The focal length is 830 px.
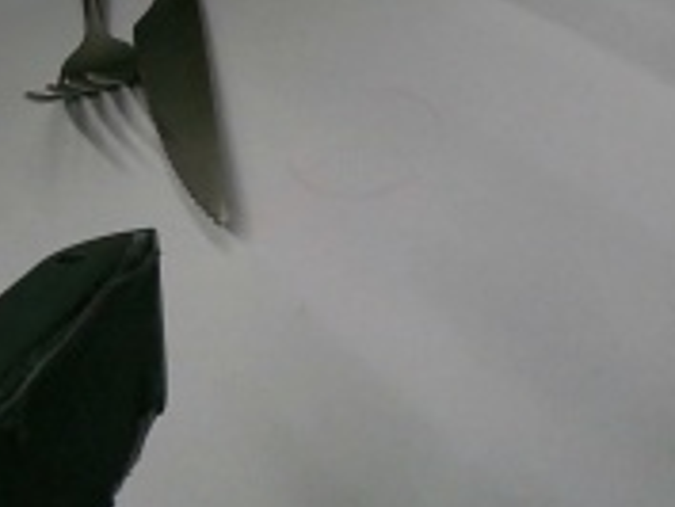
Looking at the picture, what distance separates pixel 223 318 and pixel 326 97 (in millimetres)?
71

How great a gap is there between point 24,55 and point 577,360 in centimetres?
19.3

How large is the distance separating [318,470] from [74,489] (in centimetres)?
8.0

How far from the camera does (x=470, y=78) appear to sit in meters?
0.213

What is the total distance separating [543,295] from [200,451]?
0.073 metres

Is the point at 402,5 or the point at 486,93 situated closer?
the point at 486,93

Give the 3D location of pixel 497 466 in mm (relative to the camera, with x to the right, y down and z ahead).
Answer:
(28, 37, 145)

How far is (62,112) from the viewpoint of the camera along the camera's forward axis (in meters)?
0.236

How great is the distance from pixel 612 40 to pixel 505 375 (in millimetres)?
106

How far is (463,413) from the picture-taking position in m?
0.153

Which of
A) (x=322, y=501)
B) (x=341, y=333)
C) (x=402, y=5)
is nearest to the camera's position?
(x=322, y=501)

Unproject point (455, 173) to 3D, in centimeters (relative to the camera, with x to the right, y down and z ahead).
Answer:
(2.8, -1.9, 19.2)

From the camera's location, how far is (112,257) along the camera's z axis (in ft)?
0.289

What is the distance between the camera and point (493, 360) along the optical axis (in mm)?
159

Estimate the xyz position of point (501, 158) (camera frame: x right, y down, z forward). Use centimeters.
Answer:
(3.9, -2.3, 19.2)

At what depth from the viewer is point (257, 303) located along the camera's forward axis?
7.07 inches

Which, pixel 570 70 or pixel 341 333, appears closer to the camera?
pixel 341 333

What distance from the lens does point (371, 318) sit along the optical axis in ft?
0.560

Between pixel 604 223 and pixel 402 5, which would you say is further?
pixel 402 5

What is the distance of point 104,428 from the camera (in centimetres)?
8.2

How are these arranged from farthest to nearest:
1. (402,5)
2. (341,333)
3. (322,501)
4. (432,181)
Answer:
(402,5) > (432,181) > (341,333) > (322,501)

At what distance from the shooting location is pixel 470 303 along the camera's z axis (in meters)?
0.168
